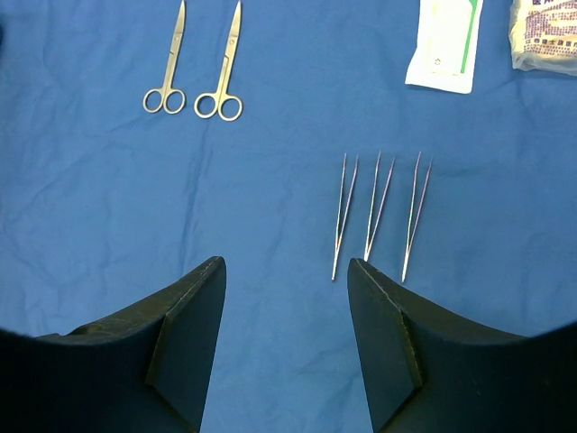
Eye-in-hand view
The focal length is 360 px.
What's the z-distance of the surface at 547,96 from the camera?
12.2 inches
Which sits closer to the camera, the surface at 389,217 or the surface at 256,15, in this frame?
the surface at 389,217
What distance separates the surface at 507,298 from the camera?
11.6 inches
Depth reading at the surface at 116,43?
16.4 inches
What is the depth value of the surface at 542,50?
11.7 inches
